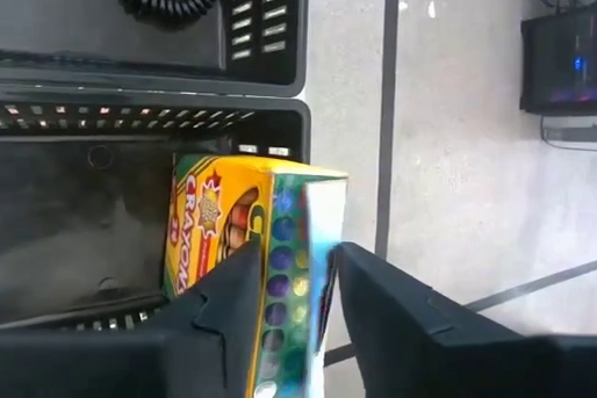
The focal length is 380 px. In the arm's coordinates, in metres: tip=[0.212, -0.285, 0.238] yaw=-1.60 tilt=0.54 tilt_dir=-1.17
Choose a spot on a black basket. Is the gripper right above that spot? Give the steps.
Black basket: at (45, 33)
Spot straight below the gripper: (308, 255)
Error right in the image: about -0.064 m
Error up in the image: about 0.077 m
Image right, in the arm's axes = (cos(yaw), sin(yaw)) = (cos(-1.60), sin(-1.60)) = (-0.029, -1.000)
Image up, in the arm's axes = (-sin(yaw), cos(yaw)) = (1.000, -0.029)
Move = error right * image right + error up * image up = -0.064 * (-0.029, -1.000) + 0.077 * (1.000, -0.029) = (0.079, 0.062) m
Target = tip + move = (0.212, -0.285) + (0.079, 0.062) = (0.291, -0.223) m
Length of the move = sqrt(0.079^2 + 0.062^2) = 0.100 m
Lined up (within 0.02 m)? 0.100 >= 0.02, so no
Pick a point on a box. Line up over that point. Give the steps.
Box: at (239, 195)
Spot straight below the gripper: (308, 255)
Error right in the image: about -0.013 m
Error up in the image: about 0.016 m
Image right, in the arm's axes = (cos(yaw), sin(yaw)) = (cos(-1.60), sin(-1.60)) = (-0.029, -1.000)
Image up, in the arm's axes = (-sin(yaw), cos(yaw)) = (1.000, -0.029)
Move = error right * image right + error up * image up = -0.013 * (-0.029, -1.000) + 0.016 * (1.000, -0.029) = (0.016, 0.013) m
Target = tip + move = (0.212, -0.285) + (0.016, 0.013) = (0.228, -0.272) m
Length of the move = sqrt(0.016^2 + 0.013^2) = 0.021 m
Lined up to begin with (within 0.02 m)? 0.021 >= 0.02, so no
